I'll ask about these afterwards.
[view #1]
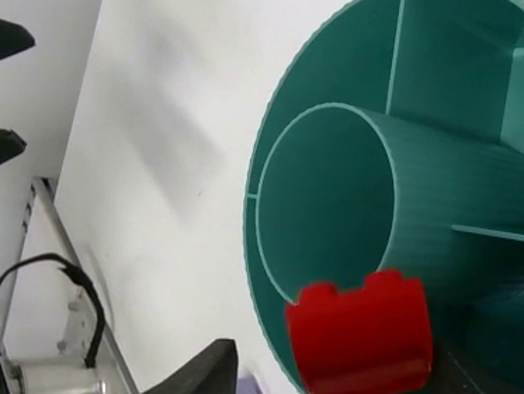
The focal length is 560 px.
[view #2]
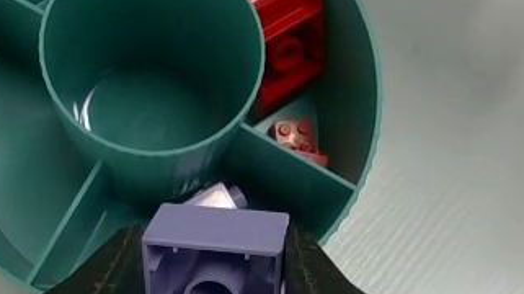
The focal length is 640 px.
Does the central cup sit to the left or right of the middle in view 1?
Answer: right
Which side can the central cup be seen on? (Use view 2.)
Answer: left
